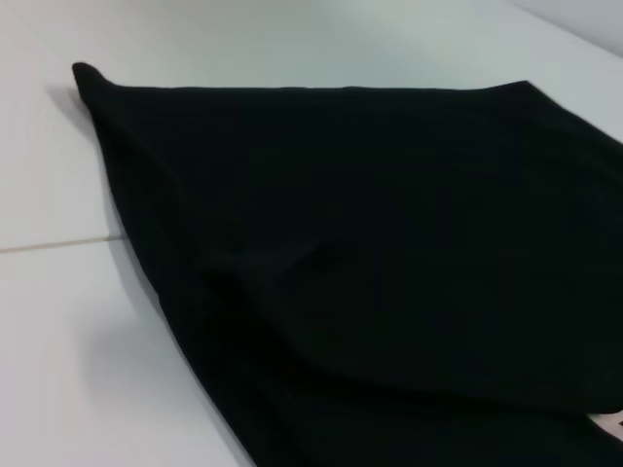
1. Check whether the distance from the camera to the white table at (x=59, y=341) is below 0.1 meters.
no
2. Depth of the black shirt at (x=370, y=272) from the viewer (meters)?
0.342
